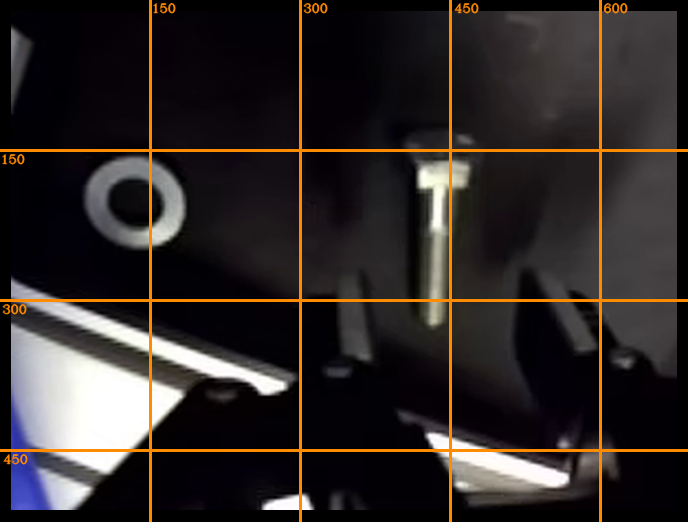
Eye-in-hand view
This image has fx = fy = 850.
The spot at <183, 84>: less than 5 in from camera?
nope
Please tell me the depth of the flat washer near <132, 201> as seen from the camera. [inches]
7.4
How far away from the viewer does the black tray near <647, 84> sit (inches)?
7.1
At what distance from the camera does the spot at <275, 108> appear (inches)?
7.1
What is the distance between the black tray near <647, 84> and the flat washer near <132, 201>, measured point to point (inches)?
4.7
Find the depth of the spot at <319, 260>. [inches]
7.9
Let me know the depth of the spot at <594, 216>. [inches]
7.7
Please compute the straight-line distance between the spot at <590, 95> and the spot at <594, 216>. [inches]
1.2
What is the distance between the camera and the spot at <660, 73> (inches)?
7.0
